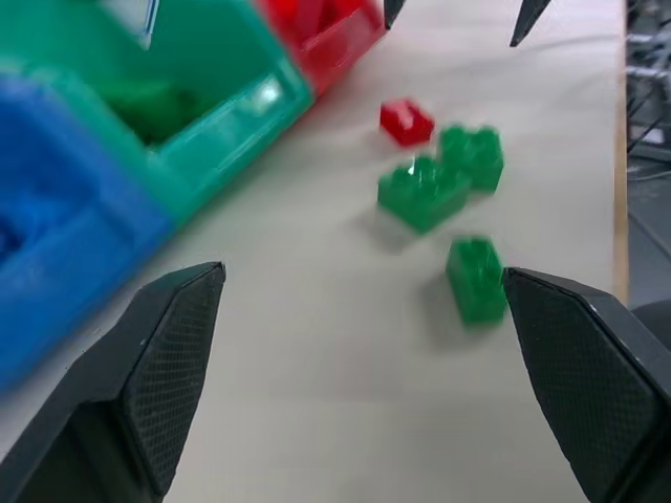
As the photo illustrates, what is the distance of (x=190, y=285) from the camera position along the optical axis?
8.0cm

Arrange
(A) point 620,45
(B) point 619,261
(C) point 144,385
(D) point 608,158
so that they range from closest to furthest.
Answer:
(C) point 144,385 → (B) point 619,261 → (D) point 608,158 → (A) point 620,45

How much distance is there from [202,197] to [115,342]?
0.126 meters

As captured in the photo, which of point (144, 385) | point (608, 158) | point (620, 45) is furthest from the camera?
point (620, 45)

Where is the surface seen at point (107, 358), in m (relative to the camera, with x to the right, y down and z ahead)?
(-0.034, 0.016, 0.061)

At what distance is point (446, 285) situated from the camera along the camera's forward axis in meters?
0.179

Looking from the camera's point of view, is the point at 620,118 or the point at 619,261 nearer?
the point at 619,261

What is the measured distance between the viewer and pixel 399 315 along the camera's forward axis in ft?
0.554

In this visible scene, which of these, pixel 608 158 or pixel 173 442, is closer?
pixel 173 442

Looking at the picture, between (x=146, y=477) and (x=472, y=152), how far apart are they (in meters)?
0.200

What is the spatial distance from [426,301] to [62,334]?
0.446 feet

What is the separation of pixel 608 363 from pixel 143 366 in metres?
0.072

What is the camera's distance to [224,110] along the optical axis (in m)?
0.198

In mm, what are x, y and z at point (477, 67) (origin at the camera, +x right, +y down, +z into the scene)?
(108, -142, 312)

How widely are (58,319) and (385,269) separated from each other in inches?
4.98

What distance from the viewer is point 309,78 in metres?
0.237

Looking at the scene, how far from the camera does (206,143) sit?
0.187m

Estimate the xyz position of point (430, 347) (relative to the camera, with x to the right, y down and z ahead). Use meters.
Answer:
(0.036, 0.036, 0.158)

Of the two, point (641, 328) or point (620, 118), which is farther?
point (620, 118)

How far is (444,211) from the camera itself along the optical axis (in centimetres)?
19.8

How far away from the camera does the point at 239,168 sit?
199 millimetres

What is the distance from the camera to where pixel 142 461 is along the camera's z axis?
61 mm

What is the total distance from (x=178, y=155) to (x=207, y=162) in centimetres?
1.3
